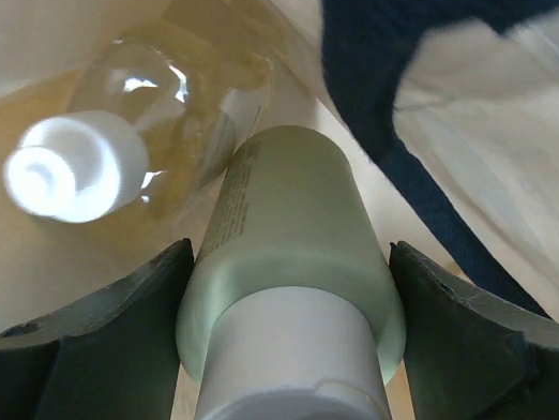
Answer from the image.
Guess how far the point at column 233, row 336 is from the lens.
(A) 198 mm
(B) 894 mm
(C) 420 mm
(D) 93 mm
D
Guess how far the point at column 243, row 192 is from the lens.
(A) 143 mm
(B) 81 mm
A
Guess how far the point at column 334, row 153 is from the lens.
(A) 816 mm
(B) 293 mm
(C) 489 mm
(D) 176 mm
D
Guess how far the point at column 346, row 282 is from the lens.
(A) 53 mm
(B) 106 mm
B
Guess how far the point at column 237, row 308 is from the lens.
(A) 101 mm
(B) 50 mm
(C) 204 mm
A
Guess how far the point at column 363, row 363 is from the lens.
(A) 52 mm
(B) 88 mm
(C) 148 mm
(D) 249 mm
B
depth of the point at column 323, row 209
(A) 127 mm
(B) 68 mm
A
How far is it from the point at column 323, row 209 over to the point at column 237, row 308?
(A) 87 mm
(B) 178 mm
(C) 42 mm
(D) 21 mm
C
